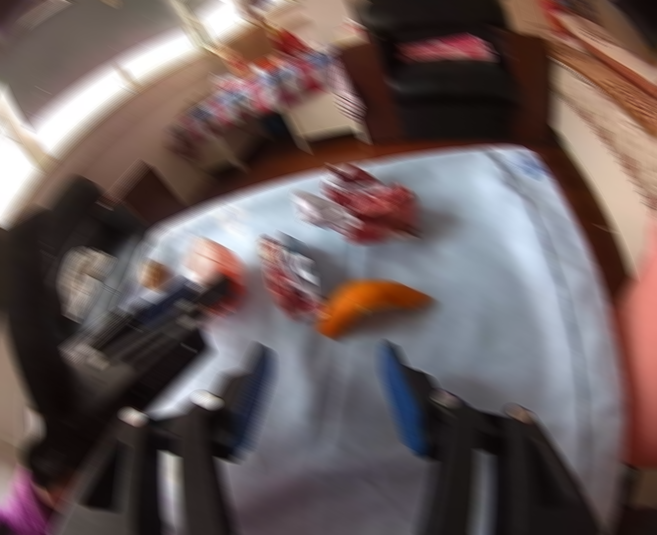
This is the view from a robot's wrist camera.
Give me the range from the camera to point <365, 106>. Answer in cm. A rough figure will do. approx. 105cm
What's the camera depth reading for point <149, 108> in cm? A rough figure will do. approx. 126cm
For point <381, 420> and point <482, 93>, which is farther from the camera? point <482, 93>
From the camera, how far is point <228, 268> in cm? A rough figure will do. approx. 20cm
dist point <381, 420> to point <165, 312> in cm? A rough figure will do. approx. 17cm
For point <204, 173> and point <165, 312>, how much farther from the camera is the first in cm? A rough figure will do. approx. 162cm
